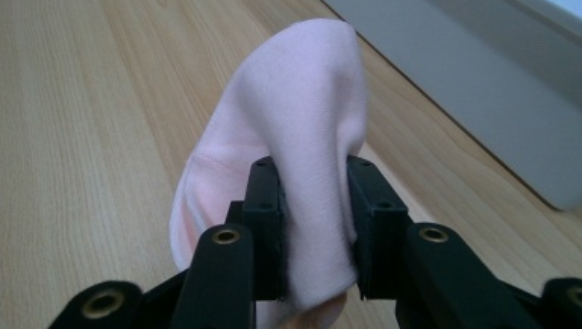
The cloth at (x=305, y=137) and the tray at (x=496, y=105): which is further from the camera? The tray.
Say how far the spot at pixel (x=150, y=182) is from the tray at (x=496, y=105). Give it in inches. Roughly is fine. Approximately 7 inches.
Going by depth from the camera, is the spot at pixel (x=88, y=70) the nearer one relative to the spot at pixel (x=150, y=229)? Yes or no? No.
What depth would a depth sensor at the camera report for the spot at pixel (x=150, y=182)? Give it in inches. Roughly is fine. Approximately 7 inches.
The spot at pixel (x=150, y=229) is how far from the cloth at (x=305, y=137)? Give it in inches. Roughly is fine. Approximately 4 inches.
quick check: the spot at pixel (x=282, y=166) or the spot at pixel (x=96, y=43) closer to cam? The spot at pixel (x=282, y=166).
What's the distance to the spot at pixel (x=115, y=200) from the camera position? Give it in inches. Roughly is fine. Approximately 6 inches.
